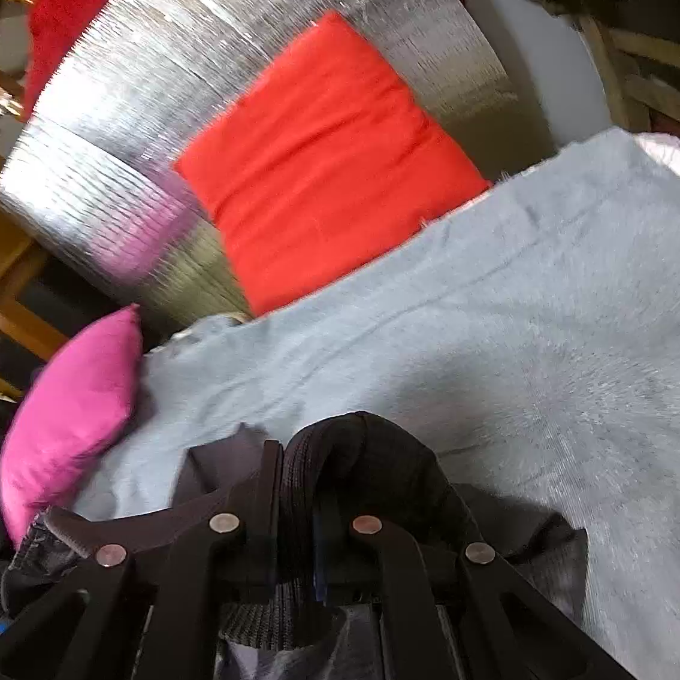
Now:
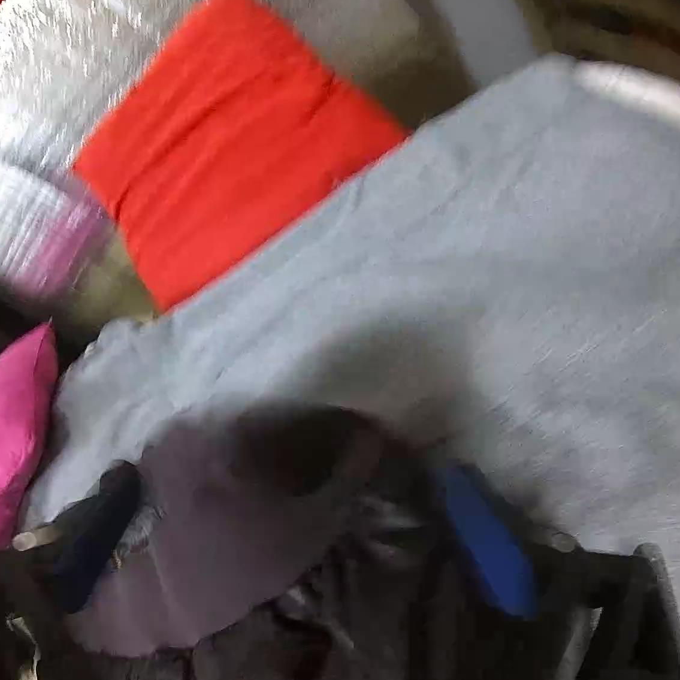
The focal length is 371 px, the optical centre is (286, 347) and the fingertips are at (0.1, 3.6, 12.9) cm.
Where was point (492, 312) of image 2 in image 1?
[539, 354]
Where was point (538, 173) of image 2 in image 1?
[591, 240]
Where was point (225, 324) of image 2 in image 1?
[319, 332]
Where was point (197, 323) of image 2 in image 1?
[292, 327]
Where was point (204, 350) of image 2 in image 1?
[298, 351]
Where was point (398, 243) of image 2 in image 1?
[472, 287]
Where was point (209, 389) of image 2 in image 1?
[301, 385]
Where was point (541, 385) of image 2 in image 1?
[566, 413]
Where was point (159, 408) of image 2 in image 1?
[251, 396]
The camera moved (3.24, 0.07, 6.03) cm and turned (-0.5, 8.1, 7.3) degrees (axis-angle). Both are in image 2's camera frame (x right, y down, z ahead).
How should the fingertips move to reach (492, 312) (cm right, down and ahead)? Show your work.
Match in image 1: (539, 354)
Lens distortion: too large to triangulate
Depth ≈ 17.7 cm
Right of the camera ≈ 11.1 cm
Down from the camera ≈ -1.9 cm
From the fingertips = (right, down, depth) - fingertips = (11.1, -1.9, 17.7) - (0.1, 3.6, 12.9) = (11.0, -5.5, 4.8) cm
Between the fingers? no
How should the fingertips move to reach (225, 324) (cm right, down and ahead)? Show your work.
Match in image 1: (319, 332)
Lens distortion: small
With the camera's turn undone = (319, 332) rotated by (0.5, -8.1, -7.3) degrees = (264, 328)
Parallax in x = 264 - 225 = 39 px
Pixels from centre = 264 - 286 = -22 px
Depth = (focal length · move right - pixels from centre · move ahead) / parallax = (371 · 3.24 - (-22) · 6.03) / 39 = (1202.04 - (-132.66)) / 39 = 1334.7 / 39 = 34.2 cm
Right of the camera = (x - centre x) · depth / focal length = (225 - 286) · 34.2 / 371 = -5.6 cm
Down from the camera = (y - centre y) · depth / focal length = (324 - 347) · 34.2 / 371 = -2.1 cm
From the fingertips = (right, down, depth) - fingertips = (-5.6, -2.1, 34.2) - (0.1, 3.6, 12.9) = (-5.7, -5.7, 21.3) cm
Between the fingers? no
